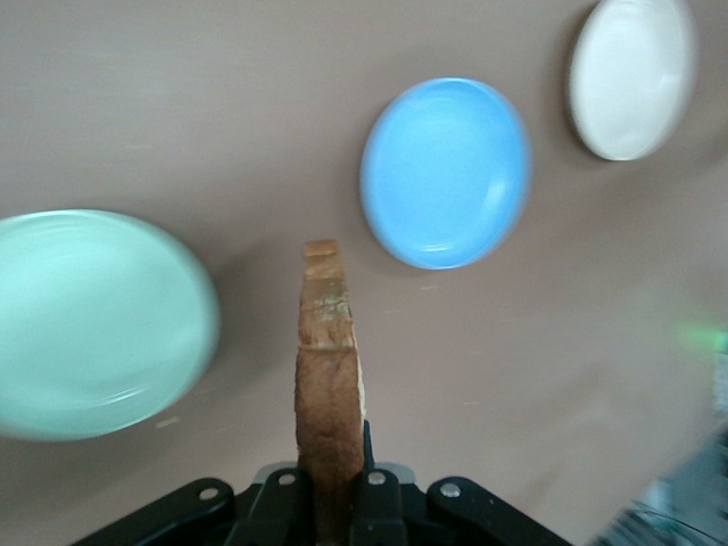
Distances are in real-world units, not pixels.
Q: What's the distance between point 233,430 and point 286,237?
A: 21.9 centimetres.
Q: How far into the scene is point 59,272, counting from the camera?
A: 36.8 centimetres.
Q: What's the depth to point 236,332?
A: 44.7 centimetres.
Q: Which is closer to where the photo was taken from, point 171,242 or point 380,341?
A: Point 171,242.
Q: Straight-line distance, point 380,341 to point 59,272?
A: 32.2 centimetres.
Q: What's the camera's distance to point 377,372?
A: 52.7 centimetres.
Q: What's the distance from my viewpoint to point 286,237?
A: 44.2 centimetres.
